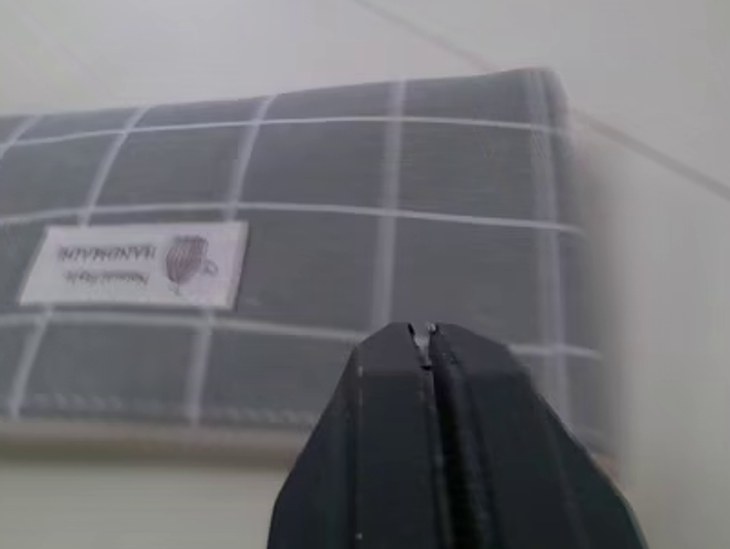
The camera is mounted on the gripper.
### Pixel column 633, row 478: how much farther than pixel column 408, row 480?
About 85 millimetres further away.

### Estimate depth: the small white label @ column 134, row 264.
Somewhere near 175 millimetres.

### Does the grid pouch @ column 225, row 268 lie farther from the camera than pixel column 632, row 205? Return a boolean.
False

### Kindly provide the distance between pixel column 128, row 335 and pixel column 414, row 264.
About 68 millimetres apart.

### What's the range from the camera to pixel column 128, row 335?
Estimated at 162 millimetres.

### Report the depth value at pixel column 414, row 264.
Somewhere near 173 millimetres.

